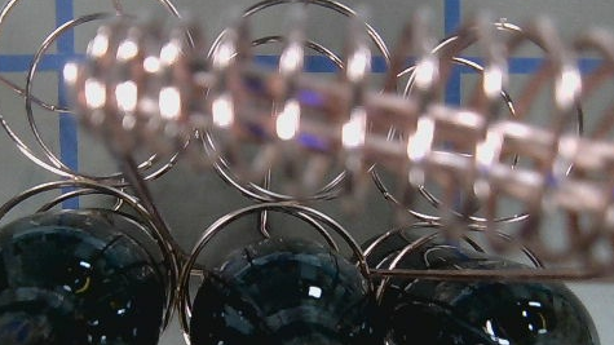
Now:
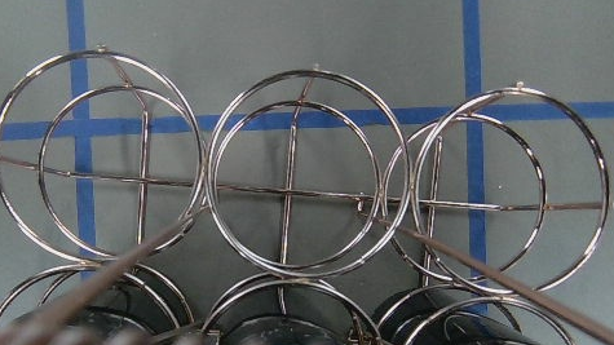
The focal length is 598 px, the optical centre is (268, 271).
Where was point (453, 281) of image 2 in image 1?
[431, 219]
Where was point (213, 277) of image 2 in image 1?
[197, 216]
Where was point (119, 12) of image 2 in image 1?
out of view
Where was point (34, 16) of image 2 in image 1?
out of view
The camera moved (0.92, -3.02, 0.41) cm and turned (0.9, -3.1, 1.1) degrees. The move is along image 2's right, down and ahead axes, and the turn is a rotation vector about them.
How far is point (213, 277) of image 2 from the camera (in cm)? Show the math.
In image 1: (197, 216)
Lens distortion: small
Corrected for the turn = (197, 216) rotated by (-0.9, 3.1, -1.1) degrees = (229, 227)
Parallax in y = 227 - 277 = -50 px
Pixels from centre = 227 - 271 = -44 px
Depth = (focal length * move down - pixels from centre * move ahead) / parallax = (598 * (-3.02) - (-44) * 0.41) / (-50) = (-1805.96 - (-18.04)) / (-50) = -1787.92 / (-50) = 35.8 cm
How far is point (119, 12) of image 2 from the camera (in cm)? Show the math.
In image 1: out of view, so can't triangulate
Depth by eye ~ 35.0 cm
